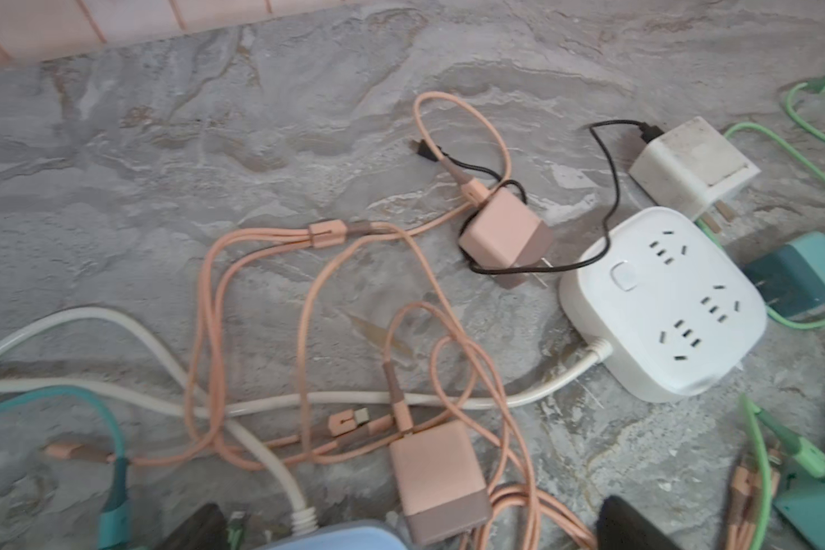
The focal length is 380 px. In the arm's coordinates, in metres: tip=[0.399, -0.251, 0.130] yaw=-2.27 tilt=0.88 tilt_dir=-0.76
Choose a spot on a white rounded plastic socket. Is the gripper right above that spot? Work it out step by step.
White rounded plastic socket: pixel (663, 299)
Spot straight below the gripper: (393, 499)
Error right in the image: about 0.156 m
Error up in the image: about 0.099 m
Image right, in the arm's axes = (cos(yaw), sin(yaw)) = (cos(-2.27), sin(-2.27)) = (-0.644, -0.765)
Image up, in the arm's axes = (-sin(yaw), cos(yaw)) = (0.765, -0.644)
Move = error right * image right + error up * image up = 0.156 * (-0.644, -0.765) + 0.099 * (0.765, -0.644) = (-0.025, -0.183) m
New position = tip + move = (0.399, -0.251) + (-0.025, -0.183) = (0.374, -0.434) m
Length of the move = sqrt((-0.025)^2 + (-0.183)^2) = 0.185 m
Lined up (within 0.02 m)? 0.185 >= 0.02, so no
